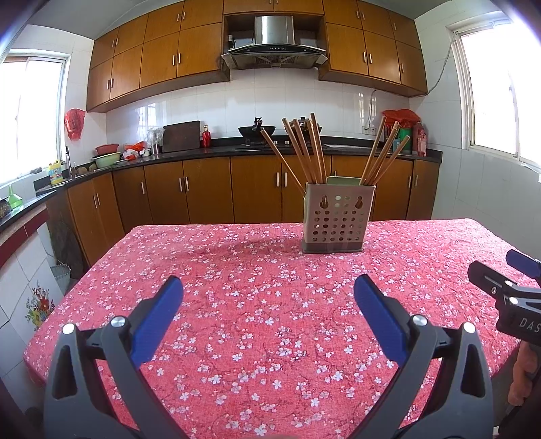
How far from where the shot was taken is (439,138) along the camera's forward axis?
1377mm

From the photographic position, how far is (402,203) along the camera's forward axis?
5.204 ft

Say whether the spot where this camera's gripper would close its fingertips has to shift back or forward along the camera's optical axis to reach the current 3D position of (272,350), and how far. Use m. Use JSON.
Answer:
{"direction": "forward", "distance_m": 0.075}

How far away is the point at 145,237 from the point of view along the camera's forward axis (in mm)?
460

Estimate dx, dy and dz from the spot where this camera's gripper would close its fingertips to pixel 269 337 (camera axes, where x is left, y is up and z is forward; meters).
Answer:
(-0.001, -0.107, 0.094)

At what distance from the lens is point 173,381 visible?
154mm

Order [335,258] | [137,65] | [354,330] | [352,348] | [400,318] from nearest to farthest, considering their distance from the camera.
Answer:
[400,318] < [352,348] < [354,330] < [335,258] < [137,65]

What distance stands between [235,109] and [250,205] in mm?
1014

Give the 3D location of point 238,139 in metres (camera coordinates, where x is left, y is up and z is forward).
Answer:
(0.298, 0.792, 1.917)

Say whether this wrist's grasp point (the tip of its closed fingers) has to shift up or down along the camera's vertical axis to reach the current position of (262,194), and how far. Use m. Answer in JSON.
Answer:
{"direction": "up", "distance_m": 0.231}

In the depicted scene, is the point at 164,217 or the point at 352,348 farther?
the point at 164,217

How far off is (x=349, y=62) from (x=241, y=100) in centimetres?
109.4

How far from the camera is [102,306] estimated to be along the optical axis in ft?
0.762

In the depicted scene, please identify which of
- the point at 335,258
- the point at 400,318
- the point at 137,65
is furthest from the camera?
the point at 137,65

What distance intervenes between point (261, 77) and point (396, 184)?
63.29 inches

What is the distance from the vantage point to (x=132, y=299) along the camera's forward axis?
262mm

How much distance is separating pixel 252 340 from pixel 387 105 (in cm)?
248.0

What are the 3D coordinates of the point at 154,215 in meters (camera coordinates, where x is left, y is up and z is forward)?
(1.004, 0.042, 1.614)

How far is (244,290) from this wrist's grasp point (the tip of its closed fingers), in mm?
194

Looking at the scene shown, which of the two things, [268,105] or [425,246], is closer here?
[425,246]

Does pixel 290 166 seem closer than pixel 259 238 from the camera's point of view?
No

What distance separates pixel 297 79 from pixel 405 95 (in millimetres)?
1246

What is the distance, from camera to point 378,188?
60.72 inches

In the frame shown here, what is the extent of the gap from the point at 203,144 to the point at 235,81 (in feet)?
2.362

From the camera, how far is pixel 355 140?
1.917m

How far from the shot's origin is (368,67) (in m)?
1.313

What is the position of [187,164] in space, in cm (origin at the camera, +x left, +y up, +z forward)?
(62.5, 42.5, 145.6)
